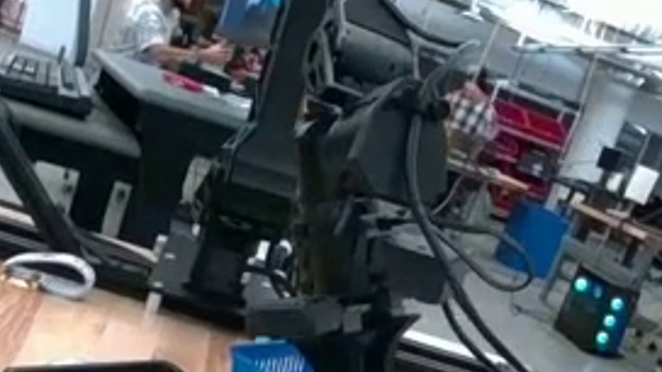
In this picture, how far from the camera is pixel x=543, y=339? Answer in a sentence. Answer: It's 4.81 m away.
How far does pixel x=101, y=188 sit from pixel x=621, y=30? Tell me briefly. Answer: Around 4.27 m, point to point.
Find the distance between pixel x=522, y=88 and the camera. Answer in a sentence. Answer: I'd say 4.93 m.
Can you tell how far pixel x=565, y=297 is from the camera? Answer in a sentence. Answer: It's 5.11 m away.
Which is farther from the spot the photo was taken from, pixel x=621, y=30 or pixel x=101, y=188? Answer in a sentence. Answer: I'd go with pixel x=621, y=30.
